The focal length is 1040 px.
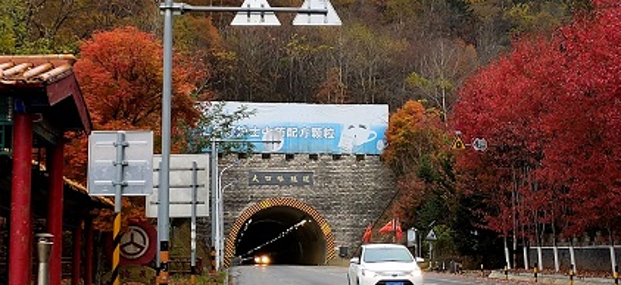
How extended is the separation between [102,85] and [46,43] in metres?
8.22

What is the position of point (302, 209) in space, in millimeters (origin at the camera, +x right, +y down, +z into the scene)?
(-520, 4656, 72494)

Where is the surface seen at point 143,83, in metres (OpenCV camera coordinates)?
(-5.12, -1.84, 32.34)

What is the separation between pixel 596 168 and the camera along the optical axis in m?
32.3

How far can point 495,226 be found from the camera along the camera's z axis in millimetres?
49474

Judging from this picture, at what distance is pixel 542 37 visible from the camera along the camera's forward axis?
4840 cm

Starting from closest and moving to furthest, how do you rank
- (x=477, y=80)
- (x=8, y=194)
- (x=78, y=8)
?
(x=8, y=194) < (x=477, y=80) < (x=78, y=8)

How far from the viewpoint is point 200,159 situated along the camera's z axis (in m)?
19.1

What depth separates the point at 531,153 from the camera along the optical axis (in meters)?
44.7

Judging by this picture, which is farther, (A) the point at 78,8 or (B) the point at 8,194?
(A) the point at 78,8

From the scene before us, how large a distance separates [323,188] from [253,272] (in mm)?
19028

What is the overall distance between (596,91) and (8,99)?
21.6 metres

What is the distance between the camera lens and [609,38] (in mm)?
28301

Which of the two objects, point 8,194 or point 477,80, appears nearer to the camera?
point 8,194

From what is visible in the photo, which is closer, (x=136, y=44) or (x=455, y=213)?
(x=136, y=44)

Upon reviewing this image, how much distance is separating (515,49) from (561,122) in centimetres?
1417

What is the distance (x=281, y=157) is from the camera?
2816 inches

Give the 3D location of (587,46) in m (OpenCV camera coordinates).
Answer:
(8.63, -3.00, 31.86)

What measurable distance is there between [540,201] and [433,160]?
20.1 metres

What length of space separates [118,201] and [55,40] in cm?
3182

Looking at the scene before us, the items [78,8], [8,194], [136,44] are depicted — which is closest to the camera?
[8,194]

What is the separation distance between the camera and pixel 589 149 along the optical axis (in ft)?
107

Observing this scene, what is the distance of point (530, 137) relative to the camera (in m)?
43.6
